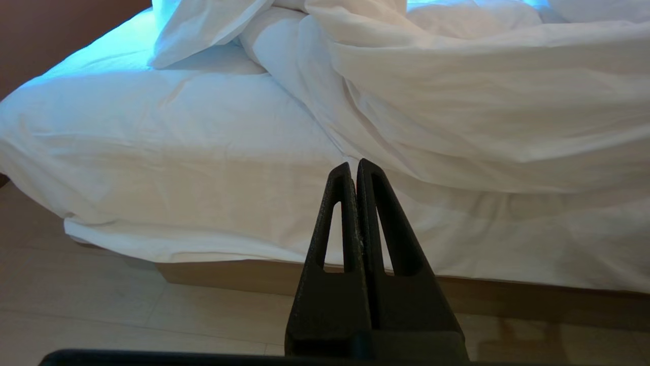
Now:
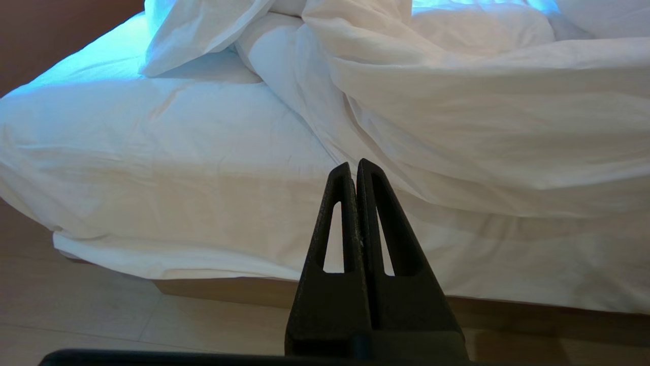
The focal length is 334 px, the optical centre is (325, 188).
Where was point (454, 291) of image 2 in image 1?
[447, 271]
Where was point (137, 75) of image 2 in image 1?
[145, 67]
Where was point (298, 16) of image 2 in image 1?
[300, 10]
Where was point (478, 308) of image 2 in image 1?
[473, 292]
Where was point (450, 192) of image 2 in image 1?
[443, 170]
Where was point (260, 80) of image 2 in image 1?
[264, 71]
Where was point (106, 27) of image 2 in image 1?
[109, 25]
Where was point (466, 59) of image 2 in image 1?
[454, 41]
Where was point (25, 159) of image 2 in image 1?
[40, 146]
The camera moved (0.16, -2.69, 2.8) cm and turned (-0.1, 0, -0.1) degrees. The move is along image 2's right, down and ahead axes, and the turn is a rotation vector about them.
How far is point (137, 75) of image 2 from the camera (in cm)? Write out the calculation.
Same point in image 1: (145, 67)
Lens distortion: small
Without the rotation = (145, 67) rotated by (0.1, 0, 0.1) degrees = (145, 66)
Parallax in y = 66 − 75 = -9 px, too small to triangulate
Depth by eye ≈ 62.4 cm
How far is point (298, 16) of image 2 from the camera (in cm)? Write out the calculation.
Same point in image 1: (300, 10)
Lens distortion: small
Without the rotation = (300, 10) rotated by (0.1, 0, 0.1) degrees = (300, 9)
Parallax in y = 9 − 16 = -7 px, too small to triangulate
Depth by eye ≈ 55.4 cm
